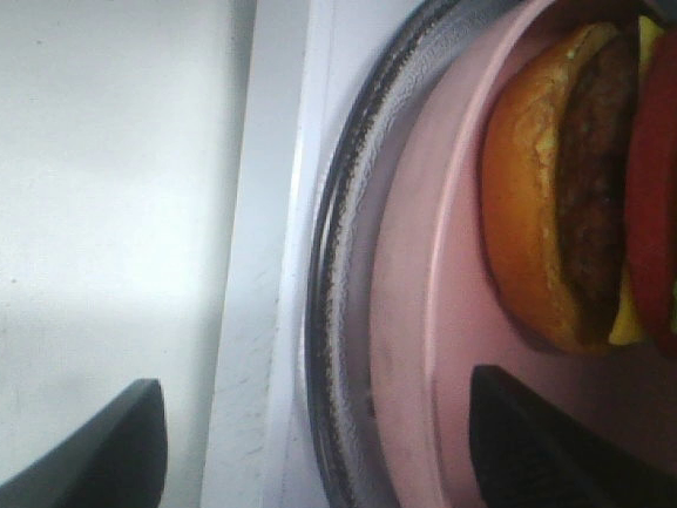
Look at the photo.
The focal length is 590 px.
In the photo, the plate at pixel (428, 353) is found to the right of the gripper.
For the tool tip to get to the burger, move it 3 in to the right, 1 in up and 2 in forward.
